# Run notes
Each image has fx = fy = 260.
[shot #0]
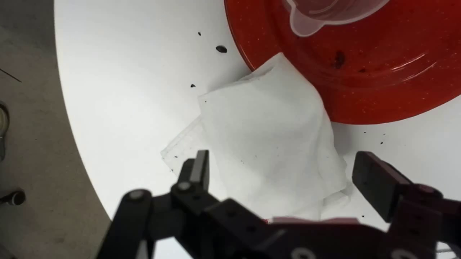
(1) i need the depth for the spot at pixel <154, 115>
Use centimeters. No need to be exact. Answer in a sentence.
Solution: By my estimate, the spot at pixel <154, 115> is 31 centimetres from the camera.
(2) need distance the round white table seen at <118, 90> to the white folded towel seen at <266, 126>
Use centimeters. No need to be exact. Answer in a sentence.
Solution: The 3D distance between the round white table seen at <118, 90> and the white folded towel seen at <266, 126> comes to 18 centimetres.
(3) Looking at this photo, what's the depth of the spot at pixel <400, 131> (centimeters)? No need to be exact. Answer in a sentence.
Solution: The distance from the camera to the spot at pixel <400, 131> is 29 centimetres.
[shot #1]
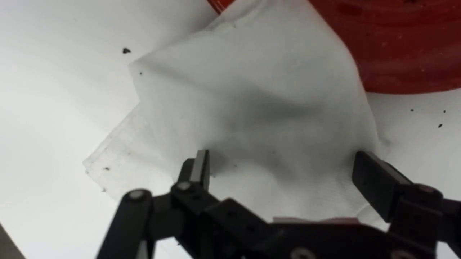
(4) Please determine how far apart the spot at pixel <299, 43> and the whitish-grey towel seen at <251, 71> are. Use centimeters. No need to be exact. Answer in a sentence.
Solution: The actual distance between the spot at pixel <299, 43> and the whitish-grey towel seen at <251, 71> is close to 3 centimetres.
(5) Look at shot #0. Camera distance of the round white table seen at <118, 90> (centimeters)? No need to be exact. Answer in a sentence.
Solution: From where the picture was taken, the round white table seen at <118, 90> is about 31 centimetres away.
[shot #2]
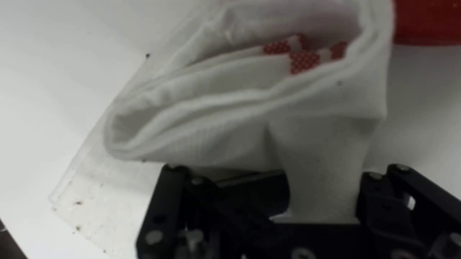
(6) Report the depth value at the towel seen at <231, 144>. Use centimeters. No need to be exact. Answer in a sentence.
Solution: From where the picture was taken, the towel seen at <231, 144> is about 13 centimetres away.
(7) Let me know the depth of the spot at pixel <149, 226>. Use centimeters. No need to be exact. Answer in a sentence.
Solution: Measured from the camera, the spot at pixel <149, 226> is 9 centimetres away.
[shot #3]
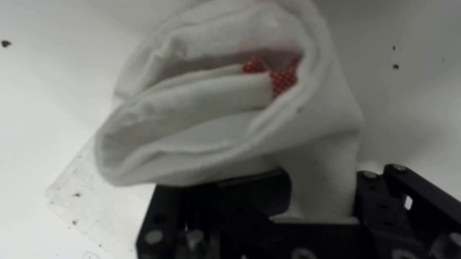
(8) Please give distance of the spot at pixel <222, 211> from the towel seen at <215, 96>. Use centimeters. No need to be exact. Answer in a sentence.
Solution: distance from the spot at pixel <222, 211> to the towel seen at <215, 96> is roughly 6 centimetres
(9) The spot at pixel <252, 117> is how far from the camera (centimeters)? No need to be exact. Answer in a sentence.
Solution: In camera coordinates, the spot at pixel <252, 117> has a depth of 13 centimetres.
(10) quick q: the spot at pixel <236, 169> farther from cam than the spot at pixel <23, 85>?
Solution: nope
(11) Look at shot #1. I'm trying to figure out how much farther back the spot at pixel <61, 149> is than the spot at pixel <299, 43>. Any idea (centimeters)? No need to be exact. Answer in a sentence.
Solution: The range offset of the spot at pixel <61, 149> beyond the spot at pixel <299, 43> is 7 centimetres.
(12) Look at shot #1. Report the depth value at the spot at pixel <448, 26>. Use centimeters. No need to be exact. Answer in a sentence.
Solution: In camera coordinates, the spot at pixel <448, 26> has a depth of 14 centimetres.
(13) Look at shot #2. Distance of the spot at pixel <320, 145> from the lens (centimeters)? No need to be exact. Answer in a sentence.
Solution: The picture puts the spot at pixel <320, 145> at a depth of 13 centimetres.
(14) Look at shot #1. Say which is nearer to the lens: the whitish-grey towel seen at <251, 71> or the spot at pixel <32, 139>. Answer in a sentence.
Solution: Of the whitish-grey towel seen at <251, 71> and the spot at pixel <32, 139>, the shallower in depth is the whitish-grey towel seen at <251, 71>.
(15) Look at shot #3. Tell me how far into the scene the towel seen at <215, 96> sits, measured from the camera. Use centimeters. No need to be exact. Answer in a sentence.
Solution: The range from the camera to the towel seen at <215, 96> is 13 centimetres.
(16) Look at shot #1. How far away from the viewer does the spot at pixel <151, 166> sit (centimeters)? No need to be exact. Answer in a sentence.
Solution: Seen from the camera, the spot at pixel <151, 166> lies at a depth of 20 centimetres.
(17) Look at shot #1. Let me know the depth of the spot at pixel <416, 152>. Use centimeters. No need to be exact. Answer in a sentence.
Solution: The z-distance from the camera to the spot at pixel <416, 152> is 19 centimetres.
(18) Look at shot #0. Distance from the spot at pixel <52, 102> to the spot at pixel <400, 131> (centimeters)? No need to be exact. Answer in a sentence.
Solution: The 3D distance between the spot at pixel <400, 131> and the spot at pixel <52, 102> comes to 131 centimetres.
